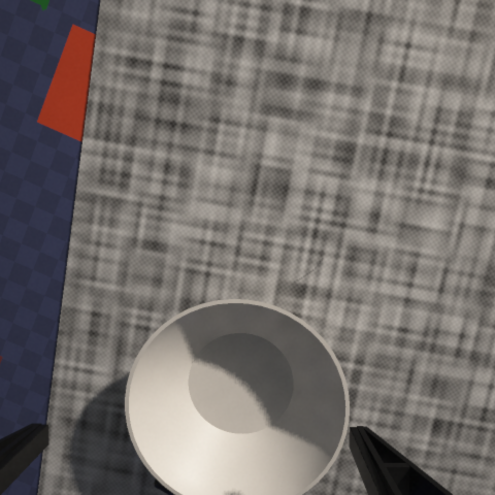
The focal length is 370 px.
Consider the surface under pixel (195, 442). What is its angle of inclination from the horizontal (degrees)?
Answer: 44
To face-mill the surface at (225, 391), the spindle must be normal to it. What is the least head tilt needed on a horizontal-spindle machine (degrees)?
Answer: 90
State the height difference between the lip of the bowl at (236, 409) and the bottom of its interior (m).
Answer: 0.02
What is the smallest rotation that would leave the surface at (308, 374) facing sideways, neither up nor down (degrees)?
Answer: 46
